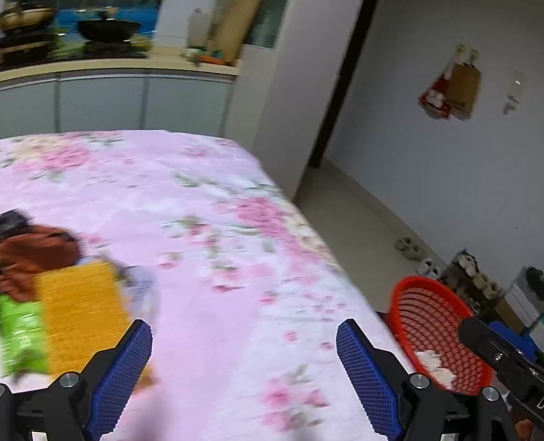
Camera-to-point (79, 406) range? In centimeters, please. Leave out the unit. 5.0
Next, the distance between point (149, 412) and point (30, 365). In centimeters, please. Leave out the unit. 8.4
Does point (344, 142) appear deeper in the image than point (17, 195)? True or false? True.
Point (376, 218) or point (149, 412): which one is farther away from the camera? point (376, 218)
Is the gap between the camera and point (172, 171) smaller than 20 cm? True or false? False.
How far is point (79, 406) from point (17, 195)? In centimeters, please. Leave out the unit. 31.8
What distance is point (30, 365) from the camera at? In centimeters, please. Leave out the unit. 10.6
